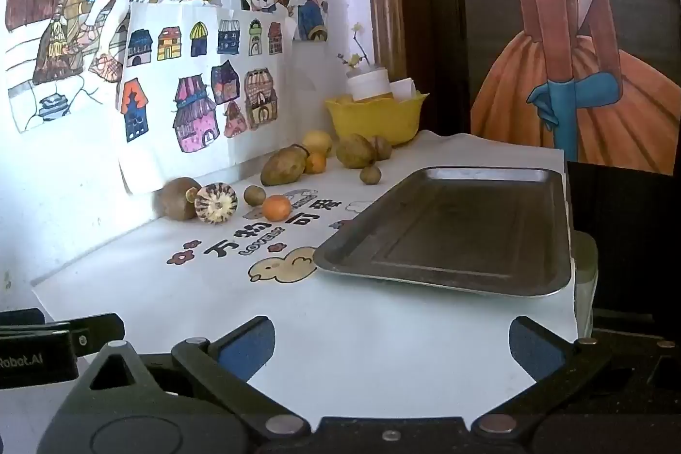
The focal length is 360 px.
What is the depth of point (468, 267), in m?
0.296
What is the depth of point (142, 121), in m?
0.387
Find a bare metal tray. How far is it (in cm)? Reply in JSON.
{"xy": [490, 281], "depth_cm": 26.3}
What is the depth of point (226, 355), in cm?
8.7
